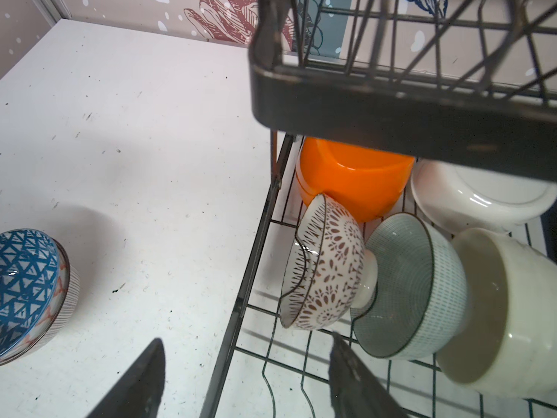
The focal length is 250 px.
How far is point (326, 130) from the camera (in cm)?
7.0
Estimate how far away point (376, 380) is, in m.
0.071
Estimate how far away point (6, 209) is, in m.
0.358
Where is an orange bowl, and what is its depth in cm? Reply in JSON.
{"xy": [353, 179], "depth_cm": 23.0}
